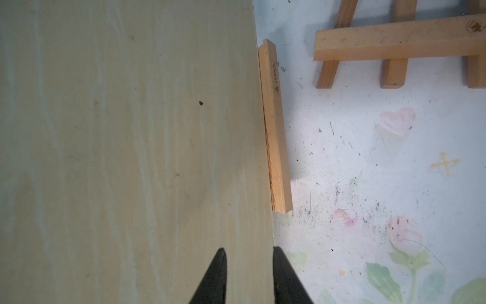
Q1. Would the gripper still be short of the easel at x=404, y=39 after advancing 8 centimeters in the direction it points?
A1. Yes

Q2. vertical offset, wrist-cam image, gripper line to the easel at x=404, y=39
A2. Up by 11 centimeters

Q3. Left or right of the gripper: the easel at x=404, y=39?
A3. Right

